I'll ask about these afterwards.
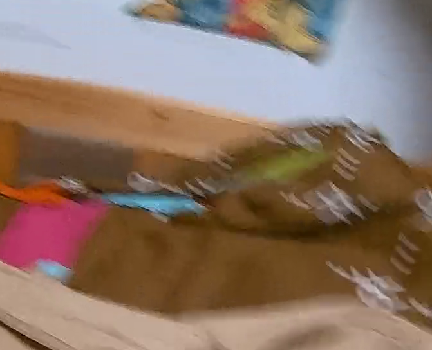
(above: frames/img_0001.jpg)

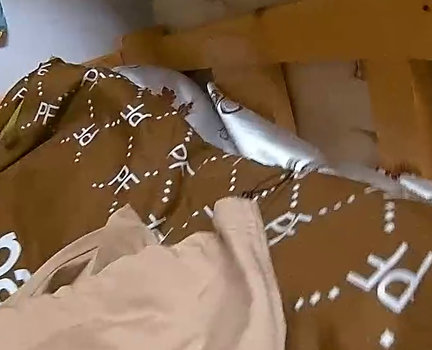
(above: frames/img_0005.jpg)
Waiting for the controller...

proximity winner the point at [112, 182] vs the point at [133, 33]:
the point at [112, 182]
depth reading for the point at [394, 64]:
31.5 cm
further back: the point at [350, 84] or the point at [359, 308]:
the point at [350, 84]
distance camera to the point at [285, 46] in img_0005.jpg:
42.5 cm
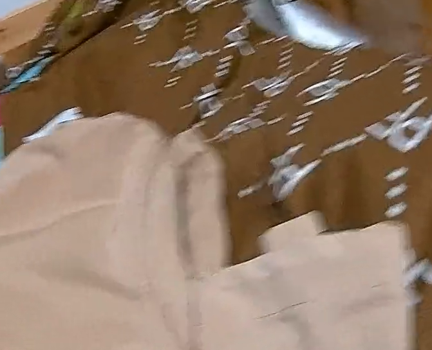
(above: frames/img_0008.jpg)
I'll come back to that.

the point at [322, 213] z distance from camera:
21.1 cm
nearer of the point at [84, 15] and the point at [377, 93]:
the point at [377, 93]
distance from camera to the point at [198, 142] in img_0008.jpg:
32.2 cm
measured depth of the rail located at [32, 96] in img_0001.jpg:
50.4 cm
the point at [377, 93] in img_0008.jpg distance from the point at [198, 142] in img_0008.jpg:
12.6 cm
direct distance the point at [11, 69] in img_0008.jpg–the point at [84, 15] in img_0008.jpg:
17.6 cm
